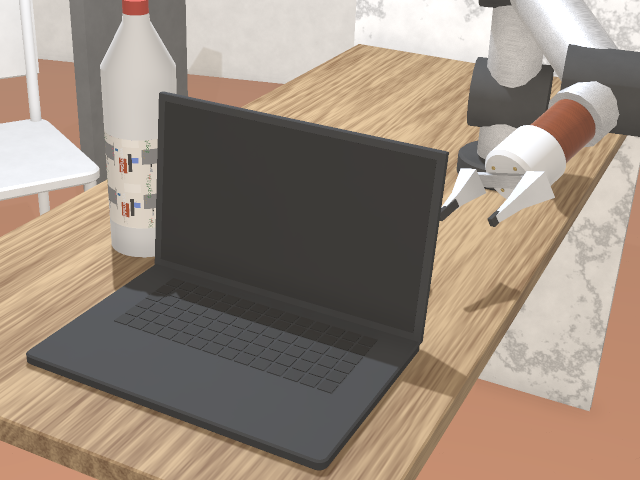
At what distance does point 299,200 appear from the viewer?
1.042 m

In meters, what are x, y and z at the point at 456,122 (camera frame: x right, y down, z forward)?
(0.241, -0.207, 1.698)

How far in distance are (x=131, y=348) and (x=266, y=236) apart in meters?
0.196

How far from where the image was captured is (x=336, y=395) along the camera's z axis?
36.80 inches

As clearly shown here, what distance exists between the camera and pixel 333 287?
3.461 feet

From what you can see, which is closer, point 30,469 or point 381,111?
point 381,111

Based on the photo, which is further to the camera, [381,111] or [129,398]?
[381,111]

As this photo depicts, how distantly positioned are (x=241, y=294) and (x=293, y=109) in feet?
2.269

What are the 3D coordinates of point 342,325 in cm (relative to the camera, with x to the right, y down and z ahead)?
(2.5, 9.3, 105.1)

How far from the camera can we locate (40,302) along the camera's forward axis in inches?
43.01

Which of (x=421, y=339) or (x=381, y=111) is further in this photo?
(x=381, y=111)

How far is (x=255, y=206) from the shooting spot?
1.070 metres

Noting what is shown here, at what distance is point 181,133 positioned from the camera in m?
1.087

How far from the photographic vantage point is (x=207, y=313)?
1060 millimetres

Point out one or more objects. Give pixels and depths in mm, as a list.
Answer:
- bottle (134, 126): 1122 mm

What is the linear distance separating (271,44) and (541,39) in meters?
3.192

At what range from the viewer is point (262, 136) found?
1040 mm

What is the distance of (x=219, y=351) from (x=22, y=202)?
7.670 ft
